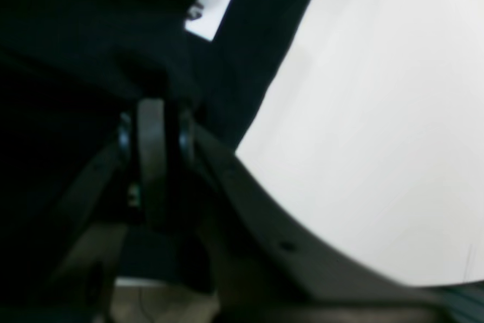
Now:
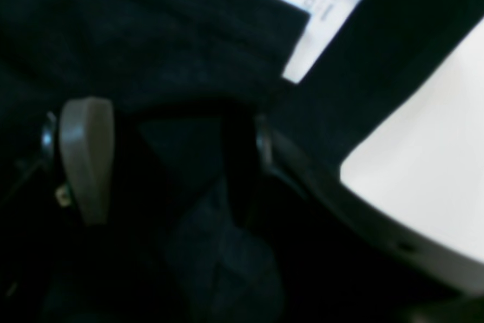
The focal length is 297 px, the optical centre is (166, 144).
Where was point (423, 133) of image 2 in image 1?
[282, 137]
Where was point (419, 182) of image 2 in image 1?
[280, 171]
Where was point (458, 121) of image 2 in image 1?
[305, 130]
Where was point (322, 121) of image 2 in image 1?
[208, 123]
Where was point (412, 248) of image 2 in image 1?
on the gripper
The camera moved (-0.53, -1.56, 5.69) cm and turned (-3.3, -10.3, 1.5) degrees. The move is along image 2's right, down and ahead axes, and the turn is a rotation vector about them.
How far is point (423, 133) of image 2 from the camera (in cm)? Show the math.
Same point in image 1: (282, 137)
Lens distortion: small
Without the rotation = (282, 137) rotated by (3.3, 10.3, -1.5) degrees = (349, 114)
Shift in x = 349 - 423 = -74 px
Pixels from centre = 349 - 166 = 183 px
Depth = (focal length × move right - pixels from centre × move ahead) / shift = (297 × (-0.53) - 183 × 5.69) / (-74) = (-157.41 - 1041.27) / (-74) = -1198.68 / (-74) = 16.2 cm
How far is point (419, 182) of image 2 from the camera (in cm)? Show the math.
Same point in image 1: (280, 171)
Lens distortion: small
Without the rotation = (280, 171) rotated by (3.3, 10.3, -1.5) degrees = (347, 151)
Shift in x = 347 - 419 = -72 px
Pixels from centre = 347 - 166 = 181 px
Depth = (focal length × move right - pixels from centre × move ahead) / shift = (297 × (-0.53) - 181 × 5.69) / (-72) = (-157.41 - 1029.89) / (-72) = -1187.3 / (-72) = 16.5 cm
